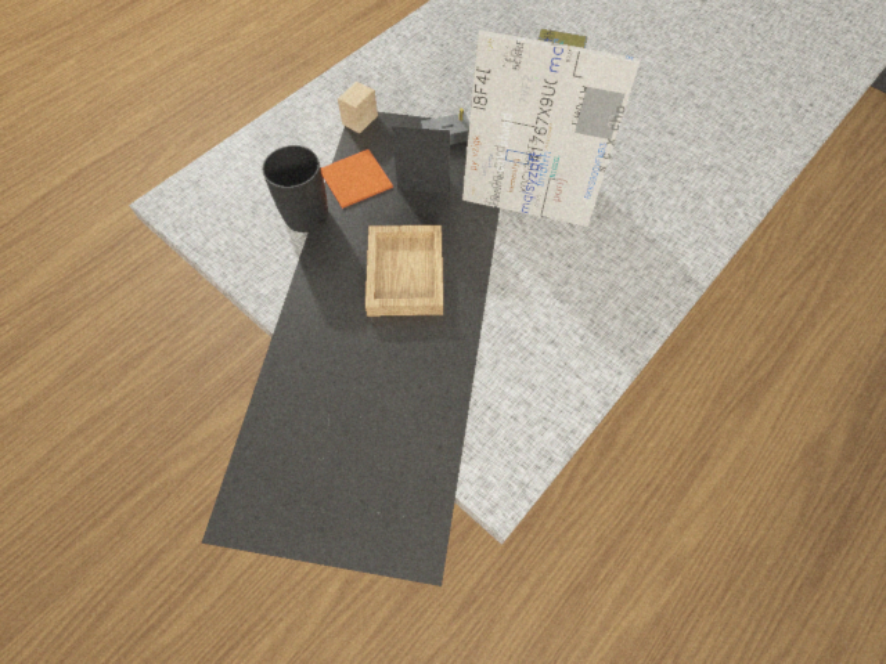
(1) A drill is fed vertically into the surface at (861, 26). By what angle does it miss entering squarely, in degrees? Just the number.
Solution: 0
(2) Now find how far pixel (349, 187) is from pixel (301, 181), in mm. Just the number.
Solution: 62
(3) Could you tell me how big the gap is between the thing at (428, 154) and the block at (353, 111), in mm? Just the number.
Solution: 94
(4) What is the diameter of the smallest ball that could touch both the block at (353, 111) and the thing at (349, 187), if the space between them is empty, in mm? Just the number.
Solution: 35
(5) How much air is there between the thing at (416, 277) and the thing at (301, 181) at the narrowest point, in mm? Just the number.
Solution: 59
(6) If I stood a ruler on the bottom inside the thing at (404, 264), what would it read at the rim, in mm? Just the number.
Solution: 12
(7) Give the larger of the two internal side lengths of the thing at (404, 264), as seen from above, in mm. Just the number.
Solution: 92
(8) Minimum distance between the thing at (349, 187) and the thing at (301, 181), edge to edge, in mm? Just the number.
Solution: 16
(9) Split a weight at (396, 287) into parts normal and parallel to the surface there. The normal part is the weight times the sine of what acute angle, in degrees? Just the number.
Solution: 90
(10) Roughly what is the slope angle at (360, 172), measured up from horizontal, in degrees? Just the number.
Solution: 0
